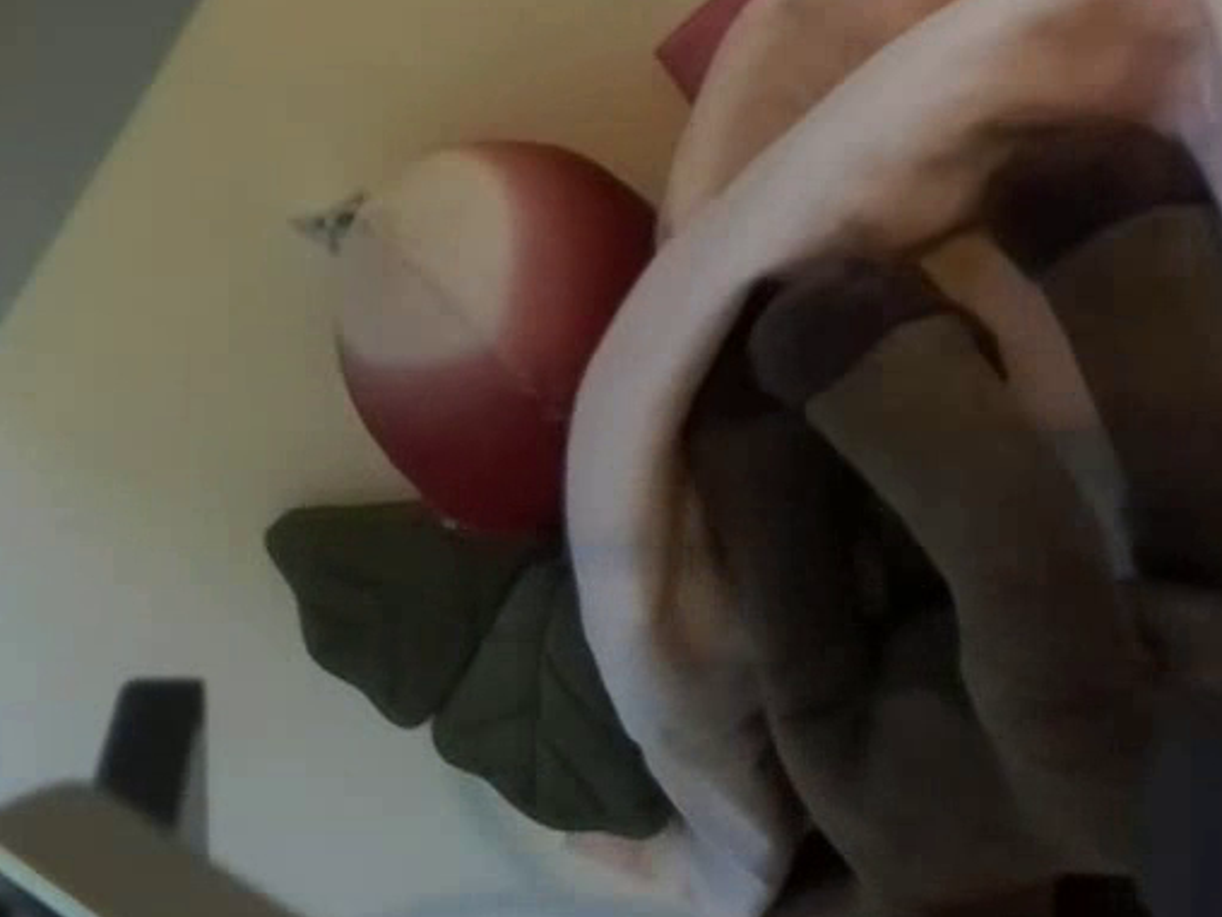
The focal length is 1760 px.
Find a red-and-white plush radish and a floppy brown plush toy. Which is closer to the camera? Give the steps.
Red-and-white plush radish: pixel (499, 244), depth ≈ 34.5 cm
Floppy brown plush toy: pixel (980, 805), depth ≈ 31.2 cm
Compare the depths: 31.2 < 34.5
Closer: floppy brown plush toy
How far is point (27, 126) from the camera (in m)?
0.443
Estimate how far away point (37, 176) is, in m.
0.449
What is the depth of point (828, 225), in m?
0.300
